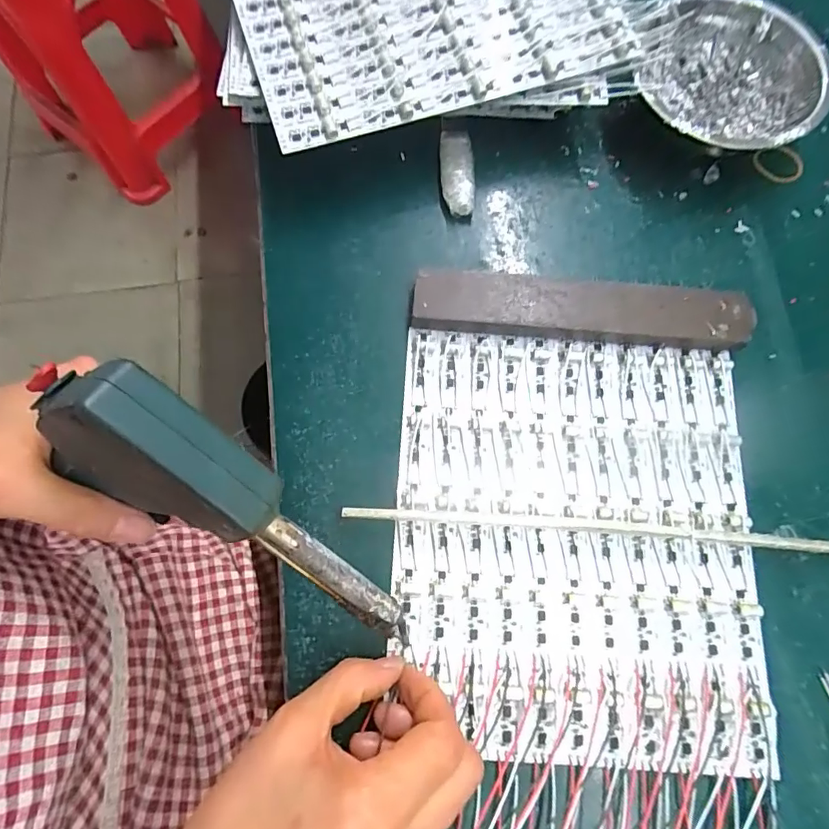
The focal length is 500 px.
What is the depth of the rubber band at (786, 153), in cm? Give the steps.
Opposite edges: (752, 165), (804, 165)
Actual size ≈ 3.5 cm
Size in pixels = 804 - 752 = 52 px
Depth = focal length · actual size / size in pixels = 500 · 3.5 / 52 = 33.7 cm
